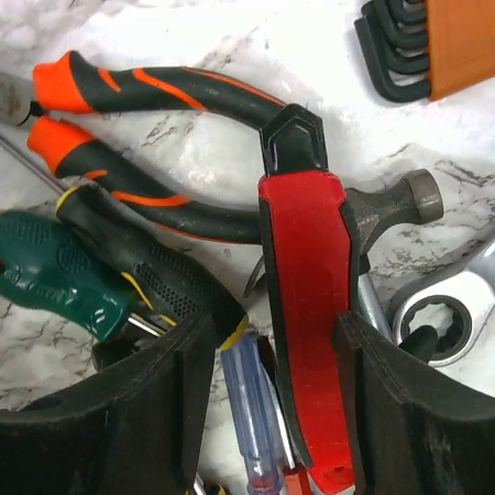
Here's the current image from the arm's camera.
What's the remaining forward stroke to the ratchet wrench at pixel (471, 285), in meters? Roughly 0.022 meters ahead of the tips.
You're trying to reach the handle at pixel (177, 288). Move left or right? left
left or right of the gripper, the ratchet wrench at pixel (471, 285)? The answer is right.
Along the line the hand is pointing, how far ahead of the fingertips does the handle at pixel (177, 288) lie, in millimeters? The handle at pixel (177, 288): 16 millimeters.
